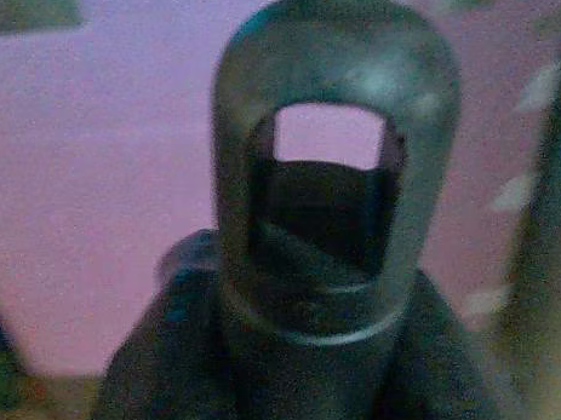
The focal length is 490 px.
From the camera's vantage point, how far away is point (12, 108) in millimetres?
363

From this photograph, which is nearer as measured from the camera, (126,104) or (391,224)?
(391,224)

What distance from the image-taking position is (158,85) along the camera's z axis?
0.360 m

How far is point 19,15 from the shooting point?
13.00 inches

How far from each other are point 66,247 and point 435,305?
42.4cm

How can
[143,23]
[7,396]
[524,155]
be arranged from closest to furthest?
[143,23]
[524,155]
[7,396]

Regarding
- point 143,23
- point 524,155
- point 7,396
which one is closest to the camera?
point 143,23

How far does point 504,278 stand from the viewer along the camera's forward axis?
509mm

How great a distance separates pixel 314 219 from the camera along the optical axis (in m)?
0.062

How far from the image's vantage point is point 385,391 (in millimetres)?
65

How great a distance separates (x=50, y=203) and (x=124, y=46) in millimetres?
154

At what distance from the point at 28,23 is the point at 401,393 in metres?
0.364

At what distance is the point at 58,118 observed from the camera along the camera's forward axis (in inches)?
14.53

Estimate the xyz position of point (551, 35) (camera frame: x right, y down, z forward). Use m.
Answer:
(0.195, -0.126, 0.372)

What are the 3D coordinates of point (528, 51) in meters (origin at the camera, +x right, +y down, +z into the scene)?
(0.181, -0.116, 0.375)

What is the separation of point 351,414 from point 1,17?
36.9 centimetres

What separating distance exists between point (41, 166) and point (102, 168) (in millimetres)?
50

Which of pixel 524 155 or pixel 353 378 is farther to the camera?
pixel 524 155

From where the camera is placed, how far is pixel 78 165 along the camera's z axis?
15.39 inches

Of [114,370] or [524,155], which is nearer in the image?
[114,370]

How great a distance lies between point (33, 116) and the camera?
367 millimetres

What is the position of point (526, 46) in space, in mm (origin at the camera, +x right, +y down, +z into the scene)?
(178, -118, 374)
